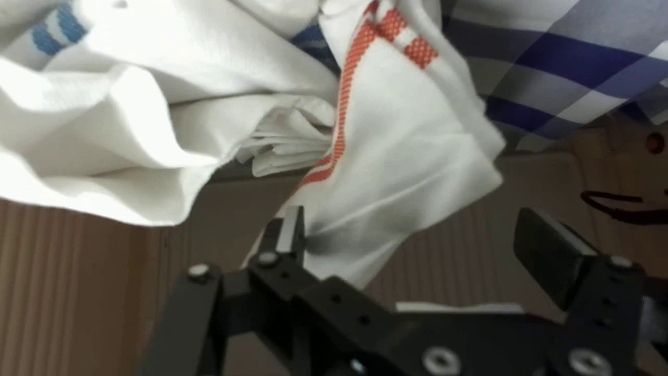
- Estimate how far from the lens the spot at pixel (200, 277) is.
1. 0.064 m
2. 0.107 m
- 2.
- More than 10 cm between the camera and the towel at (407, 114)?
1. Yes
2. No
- 1.
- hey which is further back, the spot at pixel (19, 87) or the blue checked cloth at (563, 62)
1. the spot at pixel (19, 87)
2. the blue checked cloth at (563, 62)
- 2.
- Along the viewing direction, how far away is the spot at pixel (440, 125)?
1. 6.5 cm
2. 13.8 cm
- 2.
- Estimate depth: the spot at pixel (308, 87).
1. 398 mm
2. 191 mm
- 2.
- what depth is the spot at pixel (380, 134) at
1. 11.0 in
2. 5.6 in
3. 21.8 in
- 2.
